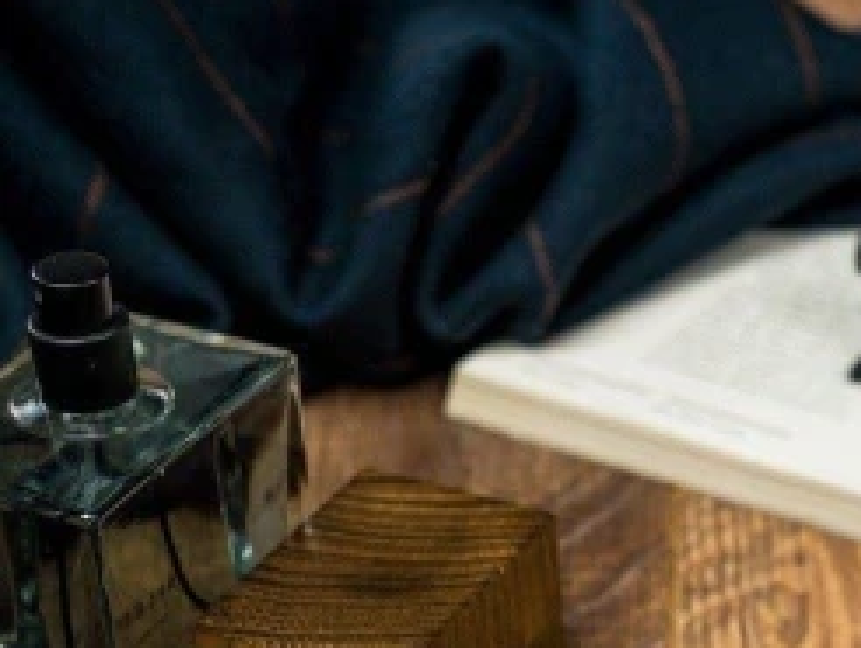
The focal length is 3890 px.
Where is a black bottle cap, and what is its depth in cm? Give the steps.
Location: (78, 334)
Edge pixels: (64, 253), (96, 411)
Apparent size = √((96 − 64)² + (411 − 253)²) = 161 px
Real size ≈ 2.7 cm
Distance = focal length × real size / apparent size = 3890 × 2.7 / 161 = 65.2 cm
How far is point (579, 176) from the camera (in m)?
0.79
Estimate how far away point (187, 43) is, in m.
0.78
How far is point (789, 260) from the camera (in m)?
0.82
